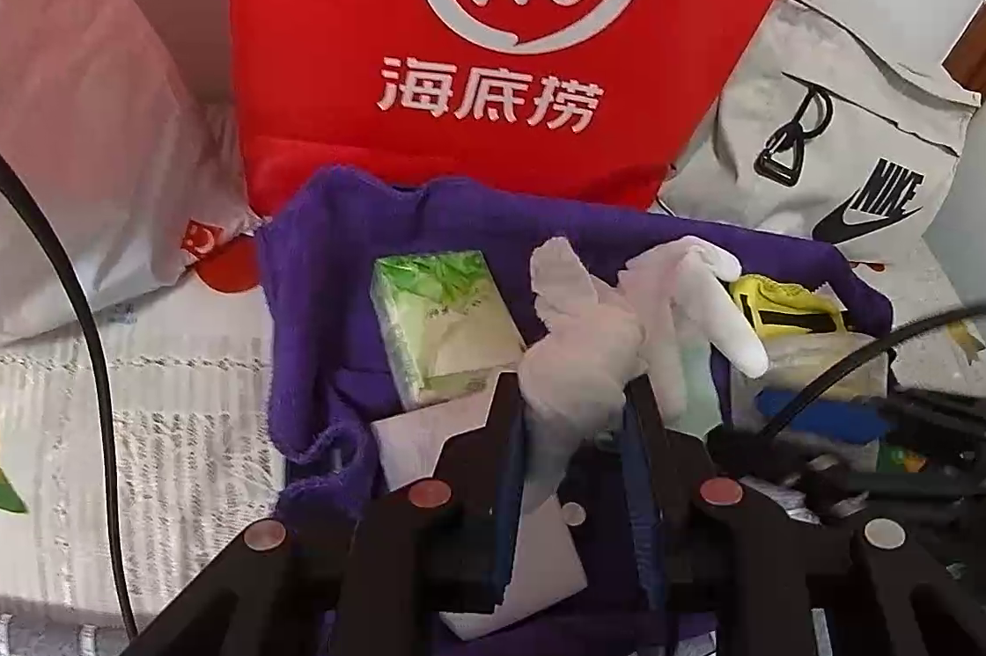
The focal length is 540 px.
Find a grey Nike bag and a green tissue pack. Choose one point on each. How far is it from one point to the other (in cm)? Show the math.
Grey Nike bag: at (836, 144), depth: about 31.5 cm
Green tissue pack: at (445, 329), depth: about 21.0 cm
Offset across the image: about 24.3 cm
Depth offset = 31.5 - 21.0 = 10.5 cm
Distance = sqrt(offset across the image^2 + depth offset^2) = sqrt(24.3^2 + 10.5^2) = 26.5 cm
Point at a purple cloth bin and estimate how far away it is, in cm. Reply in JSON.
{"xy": [317, 311], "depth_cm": 19.8}
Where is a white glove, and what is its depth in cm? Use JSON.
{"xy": [607, 338], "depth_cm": 12.3}
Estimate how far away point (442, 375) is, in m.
0.197
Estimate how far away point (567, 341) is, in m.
0.125
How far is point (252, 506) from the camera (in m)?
0.167
